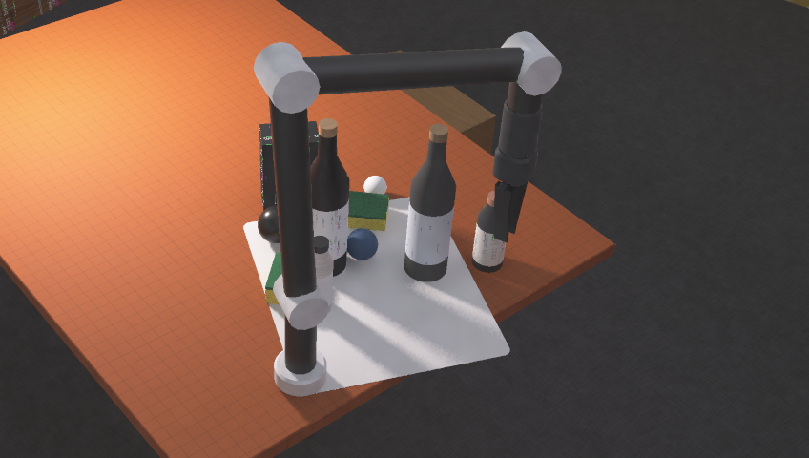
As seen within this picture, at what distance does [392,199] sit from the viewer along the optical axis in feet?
7.190

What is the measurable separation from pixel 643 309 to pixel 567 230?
50.66 inches

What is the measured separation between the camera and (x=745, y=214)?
3.724 metres

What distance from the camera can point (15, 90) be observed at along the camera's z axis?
2387 mm

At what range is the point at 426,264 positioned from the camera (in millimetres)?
1999

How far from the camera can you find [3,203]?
6.940 feet

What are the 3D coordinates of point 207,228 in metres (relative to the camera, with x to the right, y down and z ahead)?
(-0.356, -0.001, 2.098)

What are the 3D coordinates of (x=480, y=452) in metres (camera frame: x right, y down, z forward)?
(0.191, 0.565, 2.929)

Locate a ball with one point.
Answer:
(375, 185)

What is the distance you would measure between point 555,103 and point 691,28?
0.830m

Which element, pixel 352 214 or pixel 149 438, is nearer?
pixel 149 438

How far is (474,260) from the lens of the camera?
2056 mm

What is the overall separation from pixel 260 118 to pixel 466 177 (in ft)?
1.455

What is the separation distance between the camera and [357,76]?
58.25 inches

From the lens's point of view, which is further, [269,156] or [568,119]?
[568,119]

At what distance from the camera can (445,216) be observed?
1938mm

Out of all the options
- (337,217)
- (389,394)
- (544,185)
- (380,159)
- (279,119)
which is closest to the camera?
(279,119)

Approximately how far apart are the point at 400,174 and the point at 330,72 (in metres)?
0.801
